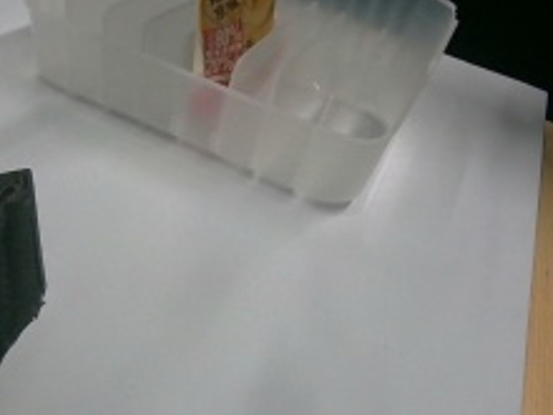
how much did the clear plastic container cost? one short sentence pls I can't tell its price from a photo.
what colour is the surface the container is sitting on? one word White
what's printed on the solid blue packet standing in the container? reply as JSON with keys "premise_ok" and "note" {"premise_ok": false, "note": "The packet in the container is gold and red, not solid blue."}
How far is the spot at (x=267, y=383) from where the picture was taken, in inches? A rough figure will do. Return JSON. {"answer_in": 8}
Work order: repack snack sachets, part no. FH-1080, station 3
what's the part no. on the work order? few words Part no. FH-1080
